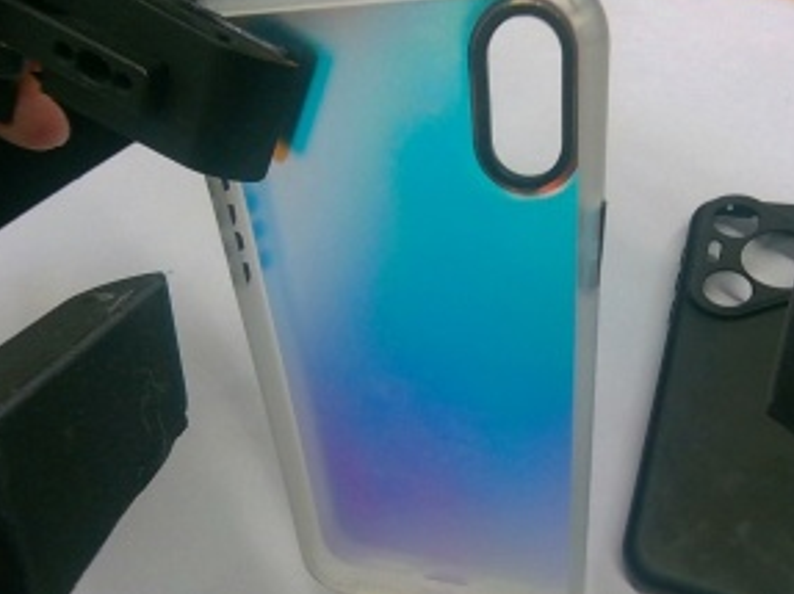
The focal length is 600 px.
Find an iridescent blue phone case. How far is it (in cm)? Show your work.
Position in the image: (430, 335)
Edge pixels: (239, 301), (596, 301)
Size in the image = 596 - 239 = 357 px
Actual size: about 7.8 cm
Distance from the camera = focal length * actual size / size in the image = 600 * 7.8 / 357 = 13.1 cm
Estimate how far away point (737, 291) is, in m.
0.232
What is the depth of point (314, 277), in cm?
12.9
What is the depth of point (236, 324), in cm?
30.4
